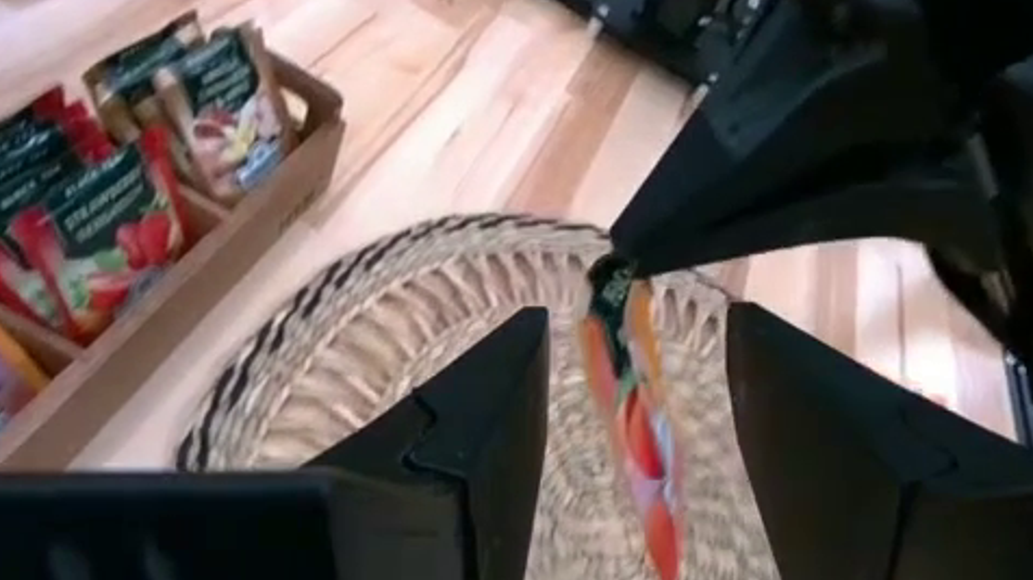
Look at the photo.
Query: What's the distance from my viewpoint to the red tea sachet at 100,235?
A. 0.249 m
B. 0.540 m
C. 0.367 m
Result: A
Query: What's the distance from my viewpoint to the wooden tray?
A. 0.749 m
B. 0.139 m
C. 0.243 m
D. 0.427 m
Result: C
Query: What's the distance from my viewpoint to the orange tea sachet at 621,350?
A. 0.070 m
B. 0.310 m
C. 0.147 m
D. 0.651 m
Result: C
Query: For my lab report, what is the width of the red tea sachet at 100,235?
A. 0.041 m
B. 0.058 m
Result: B
Query: Quick check: how far is the wooden tray at 100,372 from the orange tea sachet at 621,350?
A. 0.109 m
B. 0.059 m
C. 0.202 m
D. 0.032 m
Result: C
